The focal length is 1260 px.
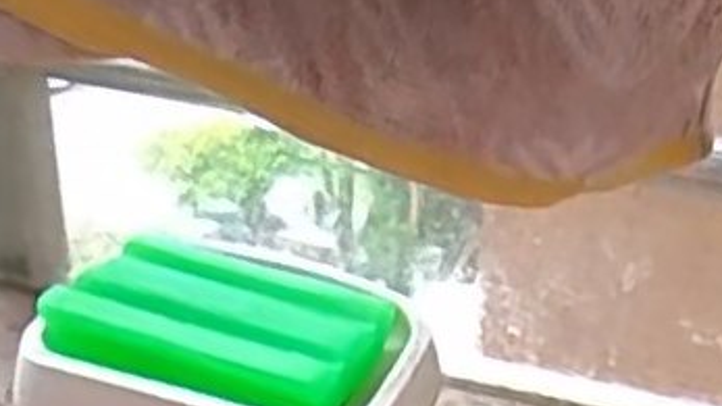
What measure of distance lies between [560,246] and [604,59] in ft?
0.368

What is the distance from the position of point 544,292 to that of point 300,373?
10.2 centimetres

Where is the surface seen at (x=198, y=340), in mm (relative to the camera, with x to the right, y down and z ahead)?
(-52, 45, 417)

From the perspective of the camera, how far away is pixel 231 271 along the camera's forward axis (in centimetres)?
45.9

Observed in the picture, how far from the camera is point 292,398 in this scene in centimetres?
40.0

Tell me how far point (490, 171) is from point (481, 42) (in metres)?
0.044

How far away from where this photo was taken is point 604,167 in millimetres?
376

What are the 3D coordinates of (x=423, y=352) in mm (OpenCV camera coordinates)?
(22, 52, 437)

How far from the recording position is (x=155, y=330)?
0.419 m

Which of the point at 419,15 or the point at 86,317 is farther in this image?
the point at 86,317

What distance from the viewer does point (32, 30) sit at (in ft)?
1.297

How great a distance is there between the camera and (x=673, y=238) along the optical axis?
16.87 inches

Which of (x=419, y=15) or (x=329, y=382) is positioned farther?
(x=329, y=382)

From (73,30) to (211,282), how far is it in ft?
0.353

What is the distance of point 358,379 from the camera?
0.415m

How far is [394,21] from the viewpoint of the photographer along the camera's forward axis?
0.351m

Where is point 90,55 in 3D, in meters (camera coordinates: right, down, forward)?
(-0.081, -0.044, 0.397)

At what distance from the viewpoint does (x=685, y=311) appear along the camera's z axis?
1.440 feet

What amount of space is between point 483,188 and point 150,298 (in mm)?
128

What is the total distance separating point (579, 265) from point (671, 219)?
0.126 feet

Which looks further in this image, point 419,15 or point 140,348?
point 140,348
